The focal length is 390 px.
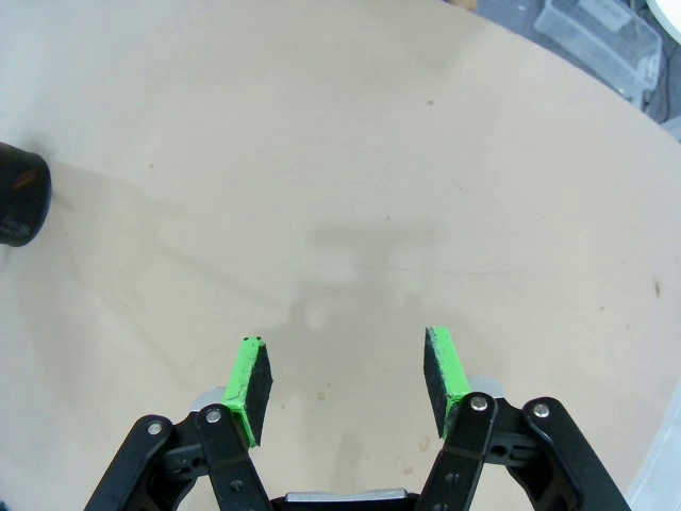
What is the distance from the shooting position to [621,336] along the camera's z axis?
243 millimetres

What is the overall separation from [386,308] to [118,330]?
0.615ft

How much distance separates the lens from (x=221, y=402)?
0.340 ft

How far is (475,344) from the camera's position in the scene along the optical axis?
242 mm

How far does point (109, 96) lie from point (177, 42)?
2.64 inches

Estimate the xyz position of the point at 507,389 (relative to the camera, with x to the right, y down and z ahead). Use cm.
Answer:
(11.6, 8.8, 24.3)

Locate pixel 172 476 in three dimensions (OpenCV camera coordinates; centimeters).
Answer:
(-4.6, 5.8, 8.7)

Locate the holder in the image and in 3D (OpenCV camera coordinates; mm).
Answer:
(20, 195), at (-233, -49, 208)

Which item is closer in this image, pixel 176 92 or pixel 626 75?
pixel 176 92

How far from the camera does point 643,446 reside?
244mm

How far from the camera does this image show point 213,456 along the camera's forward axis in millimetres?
79

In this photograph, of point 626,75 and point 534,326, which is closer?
point 534,326

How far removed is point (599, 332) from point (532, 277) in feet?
0.25

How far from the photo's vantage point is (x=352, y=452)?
24.2cm

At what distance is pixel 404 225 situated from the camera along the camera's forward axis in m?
0.24

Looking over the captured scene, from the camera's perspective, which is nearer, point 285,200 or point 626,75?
point 285,200

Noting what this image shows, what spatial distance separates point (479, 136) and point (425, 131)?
0.126 ft

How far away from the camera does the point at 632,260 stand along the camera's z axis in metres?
0.24
